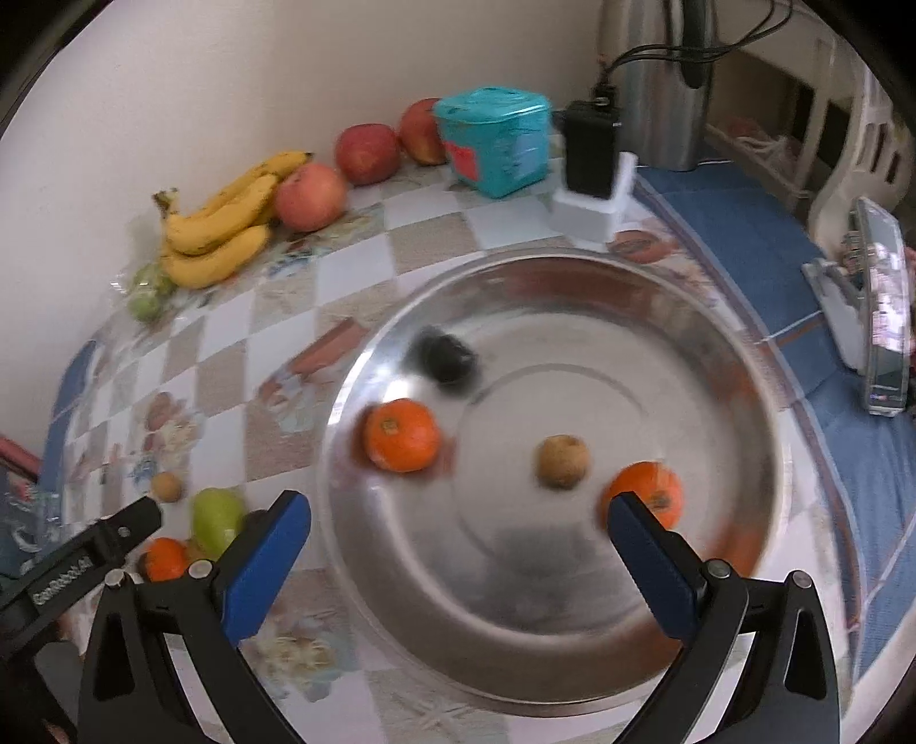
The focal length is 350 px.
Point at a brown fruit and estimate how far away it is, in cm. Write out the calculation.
Position in the image: (564, 460)
Opposite edges: (563, 434), (563, 489)
Size in the image = 489 - 434 = 55 px
True size ≈ 2.5 cm
Depth = focal length × true size / size in the image = 350 × 2.5 / 55 = 15.9 cm
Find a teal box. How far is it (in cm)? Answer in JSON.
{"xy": [494, 133], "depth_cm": 21.3}
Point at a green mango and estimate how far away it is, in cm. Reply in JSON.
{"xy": [217, 510], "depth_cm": 16.2}
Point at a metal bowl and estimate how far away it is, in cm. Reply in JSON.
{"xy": [491, 580], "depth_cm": 15.2}
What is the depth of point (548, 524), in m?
0.160
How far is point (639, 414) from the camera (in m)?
0.173
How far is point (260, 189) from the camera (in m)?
0.273
